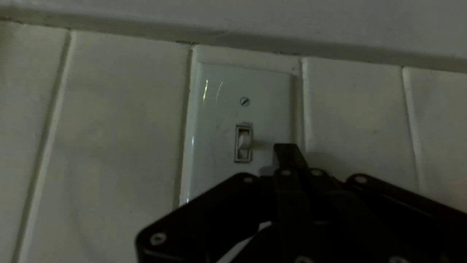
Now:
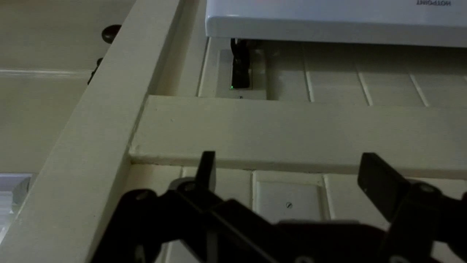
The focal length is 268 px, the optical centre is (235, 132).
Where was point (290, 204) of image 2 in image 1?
[247, 99]
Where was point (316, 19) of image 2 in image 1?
out of view
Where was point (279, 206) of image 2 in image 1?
[230, 103]
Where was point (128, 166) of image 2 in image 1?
out of view
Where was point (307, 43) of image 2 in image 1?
out of view
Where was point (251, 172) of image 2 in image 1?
[189, 47]
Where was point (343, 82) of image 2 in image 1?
out of view
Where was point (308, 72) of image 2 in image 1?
out of view
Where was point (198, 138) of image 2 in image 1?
out of view
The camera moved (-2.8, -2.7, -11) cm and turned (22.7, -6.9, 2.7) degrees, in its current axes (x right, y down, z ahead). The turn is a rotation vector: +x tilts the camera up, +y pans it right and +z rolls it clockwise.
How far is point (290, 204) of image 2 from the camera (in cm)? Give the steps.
Match in image 1: (247, 99)
Lens distortion: small
Corrected for the turn = (247, 99) rotated by (-22.7, 6.9, -2.7) degrees = (282, 206)
Disparity in x = 282 - 290 = -8 px, too small to triangulate
Depth by eye ≈ 28.9 cm
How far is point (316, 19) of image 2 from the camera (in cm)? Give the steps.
Match in image 1: out of view, so can't triangulate
Depth by eye ≈ 35.3 cm
